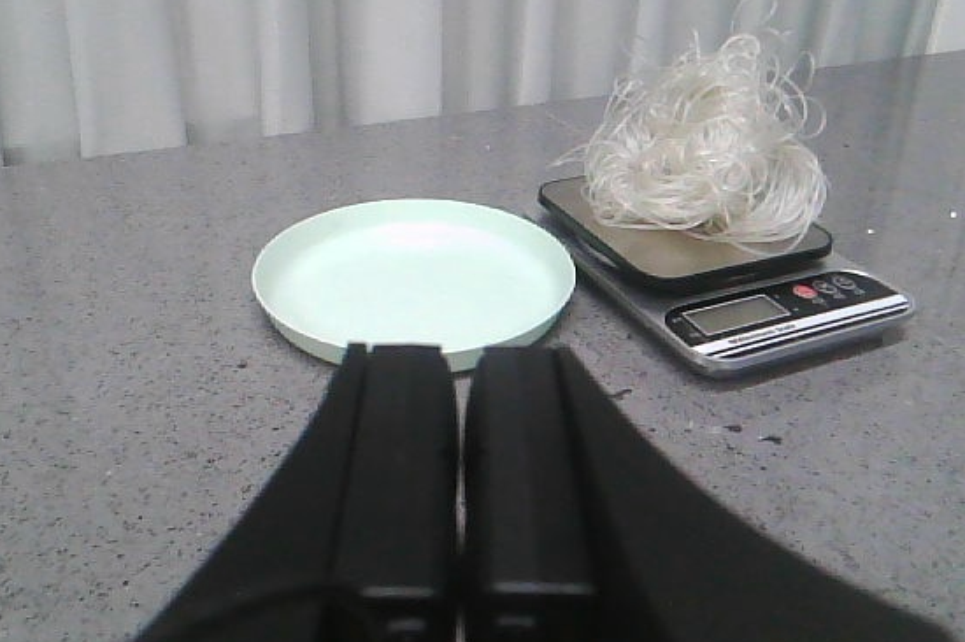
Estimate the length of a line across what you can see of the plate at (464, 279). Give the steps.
Actual size ≈ 18.0 cm
Edges: (253, 271), (570, 294)
Size in the image = √((570 - 253)² + (294 - 271)²) = 318 px
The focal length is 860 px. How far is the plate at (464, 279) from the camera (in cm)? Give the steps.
Depth = focal length · actual size / size in the image = 860 · 18.0 / 318 = 48.7 cm
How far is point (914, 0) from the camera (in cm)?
104.8
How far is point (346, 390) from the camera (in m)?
0.102
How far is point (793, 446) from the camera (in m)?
0.387
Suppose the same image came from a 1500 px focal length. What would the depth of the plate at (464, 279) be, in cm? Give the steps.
Depth = focal length · actual size / size in the image = 1500 · 18.0 / 318 = 84.9 cm
